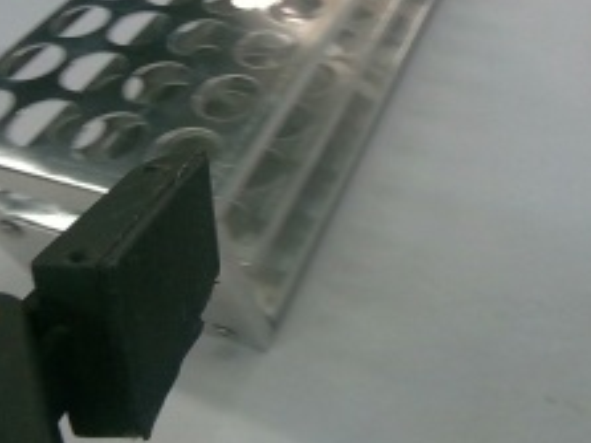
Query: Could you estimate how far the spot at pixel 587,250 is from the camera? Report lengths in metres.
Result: 0.198 m.
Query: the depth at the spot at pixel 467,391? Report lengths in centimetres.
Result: 17.8 cm.
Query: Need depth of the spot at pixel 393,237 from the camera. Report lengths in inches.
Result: 8.6 in.
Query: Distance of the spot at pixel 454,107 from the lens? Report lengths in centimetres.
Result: 25.5 cm.
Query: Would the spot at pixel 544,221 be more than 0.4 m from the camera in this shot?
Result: No.
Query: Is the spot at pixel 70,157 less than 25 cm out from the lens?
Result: Yes.
